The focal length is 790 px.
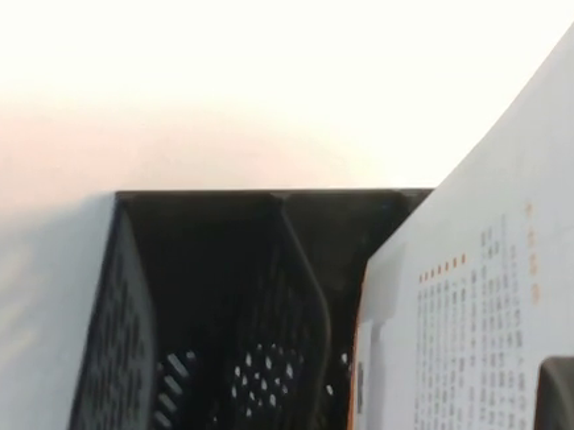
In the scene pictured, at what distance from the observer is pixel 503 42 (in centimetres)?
42.7

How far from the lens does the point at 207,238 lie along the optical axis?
422mm

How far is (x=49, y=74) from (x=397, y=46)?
0.554 ft

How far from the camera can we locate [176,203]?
400 mm

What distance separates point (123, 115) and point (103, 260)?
87 mm

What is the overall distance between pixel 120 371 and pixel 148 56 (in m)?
0.150

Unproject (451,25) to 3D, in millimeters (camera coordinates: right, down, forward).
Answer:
(85, -98, 407)

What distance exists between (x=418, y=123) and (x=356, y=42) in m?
0.072

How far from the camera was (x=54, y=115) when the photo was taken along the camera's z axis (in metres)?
0.358

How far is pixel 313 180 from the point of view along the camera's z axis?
0.437 metres

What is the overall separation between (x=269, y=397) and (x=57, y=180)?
6.06 inches

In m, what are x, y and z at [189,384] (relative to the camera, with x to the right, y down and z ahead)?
(-0.060, 0.104, 0.495)

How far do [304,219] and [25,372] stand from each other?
18.1 centimetres

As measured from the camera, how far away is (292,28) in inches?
14.67

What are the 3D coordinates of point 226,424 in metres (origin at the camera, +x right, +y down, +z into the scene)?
(-0.035, 0.123, 0.471)

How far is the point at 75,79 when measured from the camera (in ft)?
1.150

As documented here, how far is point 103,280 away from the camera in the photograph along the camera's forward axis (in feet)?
1.367

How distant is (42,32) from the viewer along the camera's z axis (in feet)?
1.089
